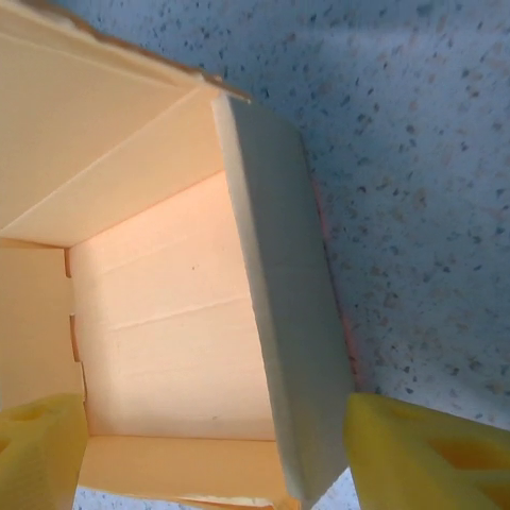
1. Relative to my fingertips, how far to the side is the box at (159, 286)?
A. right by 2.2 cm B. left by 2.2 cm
B
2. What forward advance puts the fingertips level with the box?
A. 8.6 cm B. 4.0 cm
A
